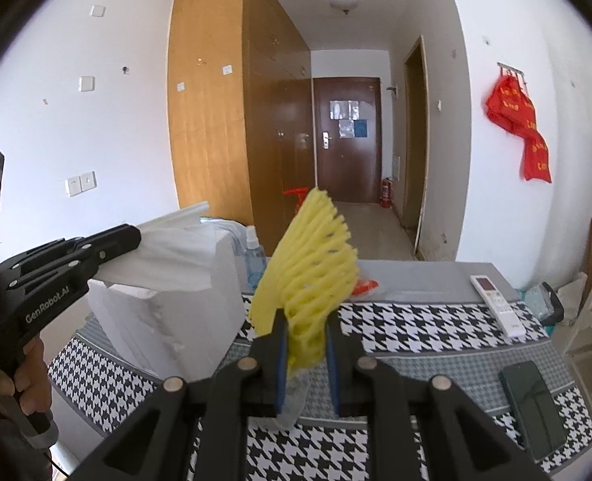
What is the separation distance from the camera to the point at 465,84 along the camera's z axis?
86.0cm

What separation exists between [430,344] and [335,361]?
0.300 metres

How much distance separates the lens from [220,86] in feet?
3.906

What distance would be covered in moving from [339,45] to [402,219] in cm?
261.8

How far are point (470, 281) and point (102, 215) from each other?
1458mm

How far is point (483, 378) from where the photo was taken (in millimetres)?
214

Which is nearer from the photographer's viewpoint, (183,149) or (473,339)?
(473,339)

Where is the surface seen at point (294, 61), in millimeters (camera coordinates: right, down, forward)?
(-33, -1937, 2152)

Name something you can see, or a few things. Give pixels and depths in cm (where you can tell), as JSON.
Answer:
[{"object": "dark phone", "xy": [532, 409]}, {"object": "white remote control", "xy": [496, 305], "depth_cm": 31.2}, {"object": "yellow foam net sleeve", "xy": [310, 269]}, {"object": "desk", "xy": [426, 353], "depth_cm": 27.9}]

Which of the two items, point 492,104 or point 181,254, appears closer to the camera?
point 181,254

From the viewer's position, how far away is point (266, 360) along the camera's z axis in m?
0.077

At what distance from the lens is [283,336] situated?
90mm

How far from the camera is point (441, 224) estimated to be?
142.2 cm

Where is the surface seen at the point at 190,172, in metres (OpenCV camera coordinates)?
(-0.682, -0.445, 1.450)

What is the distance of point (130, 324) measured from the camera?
0.706 ft

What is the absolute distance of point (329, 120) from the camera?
329.8 centimetres

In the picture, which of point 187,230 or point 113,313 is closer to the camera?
point 187,230

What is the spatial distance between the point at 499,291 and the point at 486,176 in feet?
3.059
